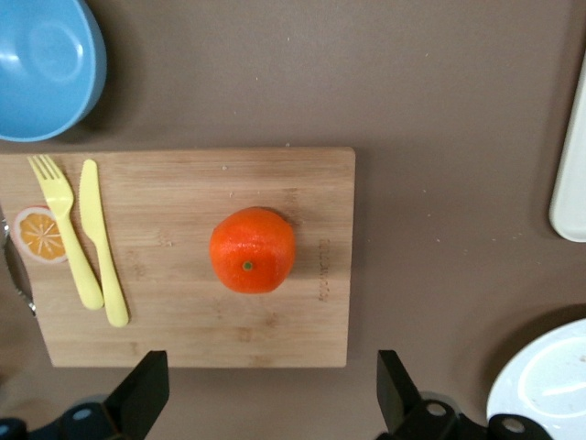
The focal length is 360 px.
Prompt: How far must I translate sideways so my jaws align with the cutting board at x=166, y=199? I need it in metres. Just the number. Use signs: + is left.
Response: 0.109

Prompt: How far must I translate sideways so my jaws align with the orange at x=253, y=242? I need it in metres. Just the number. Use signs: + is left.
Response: 0.023

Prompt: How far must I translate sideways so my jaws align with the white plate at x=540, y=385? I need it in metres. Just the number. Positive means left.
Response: -0.293

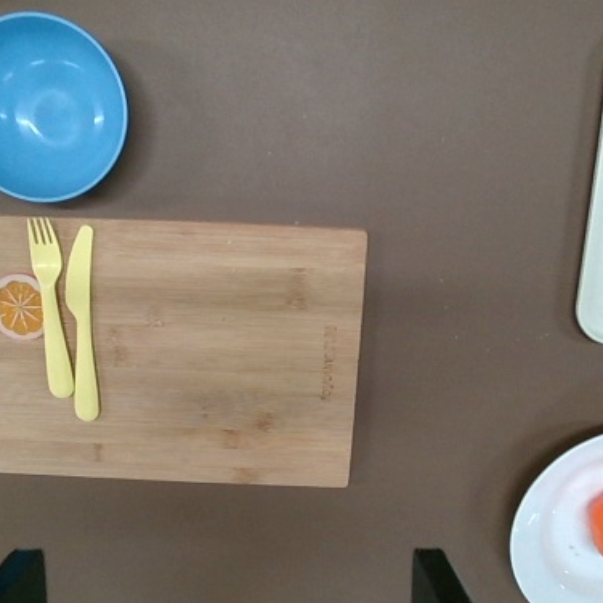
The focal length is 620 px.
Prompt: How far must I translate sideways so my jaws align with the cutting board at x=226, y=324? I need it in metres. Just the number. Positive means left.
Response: 0.027

